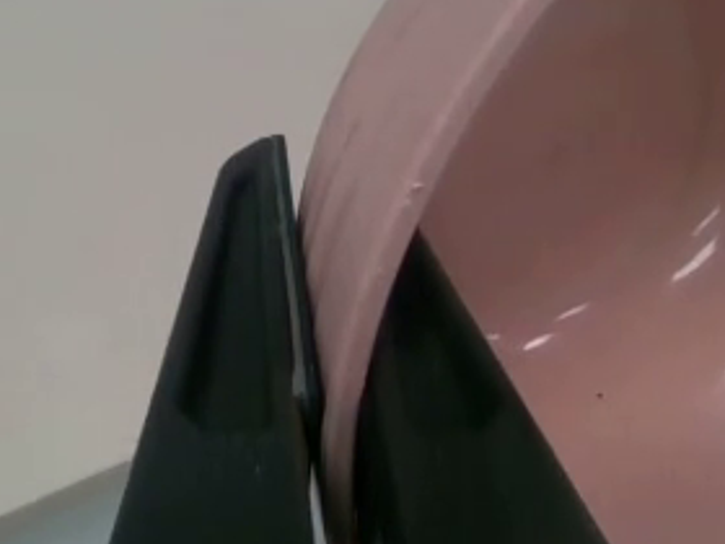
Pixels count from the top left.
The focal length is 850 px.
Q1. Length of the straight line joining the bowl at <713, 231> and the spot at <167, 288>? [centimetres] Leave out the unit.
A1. 32.1

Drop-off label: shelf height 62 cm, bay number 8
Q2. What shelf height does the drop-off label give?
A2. The label gives a shelf height of 62 cm.

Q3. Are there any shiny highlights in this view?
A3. Yes, there are a few bright glints of reflected light.

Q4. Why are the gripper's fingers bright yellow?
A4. They aren't yellow; they're black or very dark.

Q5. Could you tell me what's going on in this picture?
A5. Two dark gripper fingers are positioned on either side of the rim of a smooth, curved pink object that looks like a bowl, with a pale surface behind it.

